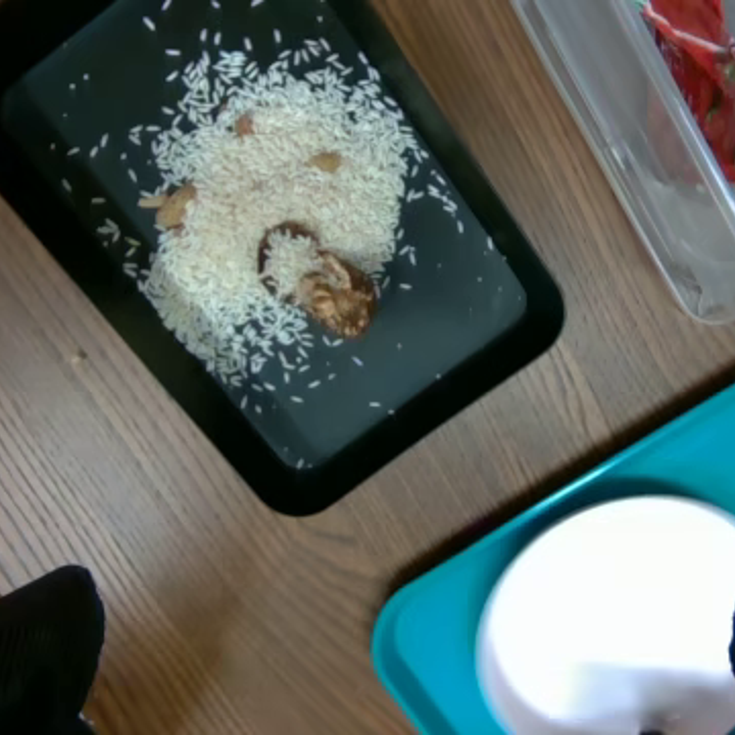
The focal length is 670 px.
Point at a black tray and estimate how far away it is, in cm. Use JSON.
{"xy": [47, 78], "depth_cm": 32.1}
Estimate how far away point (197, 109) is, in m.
0.329
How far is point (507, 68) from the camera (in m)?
0.339
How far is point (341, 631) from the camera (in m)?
0.401
